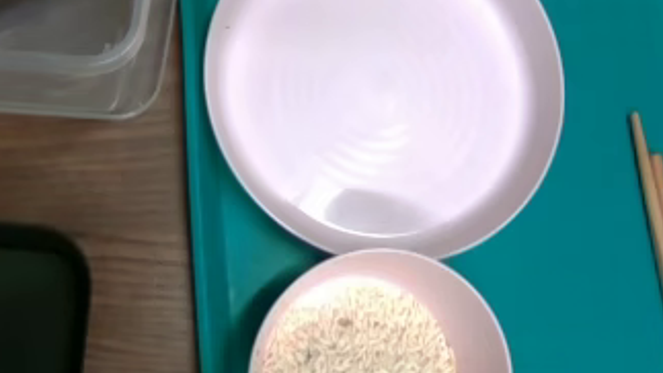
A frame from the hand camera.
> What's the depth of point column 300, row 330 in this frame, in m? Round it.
0.32m
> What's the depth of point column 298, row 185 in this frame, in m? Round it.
0.34m
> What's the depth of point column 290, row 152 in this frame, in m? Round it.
0.34m
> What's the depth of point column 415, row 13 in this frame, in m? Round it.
0.37m
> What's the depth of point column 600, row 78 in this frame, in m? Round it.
0.40m
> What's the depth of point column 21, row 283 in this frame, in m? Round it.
0.30m
